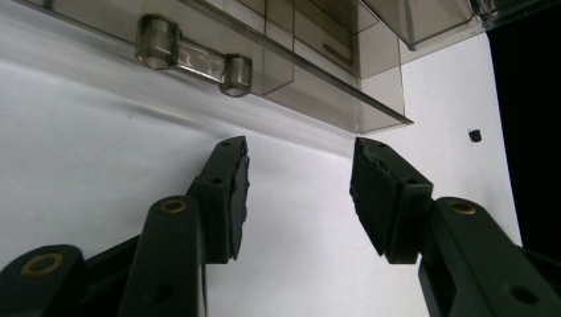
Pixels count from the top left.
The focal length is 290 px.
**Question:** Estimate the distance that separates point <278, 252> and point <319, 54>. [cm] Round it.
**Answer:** 10 cm.

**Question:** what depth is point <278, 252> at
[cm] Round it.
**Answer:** 12 cm.

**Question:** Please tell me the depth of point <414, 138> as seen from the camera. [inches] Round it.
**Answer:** 9 in.

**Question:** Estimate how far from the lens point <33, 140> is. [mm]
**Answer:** 69 mm.

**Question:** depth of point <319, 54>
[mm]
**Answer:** 156 mm.

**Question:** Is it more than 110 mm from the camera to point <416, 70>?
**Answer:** Yes.

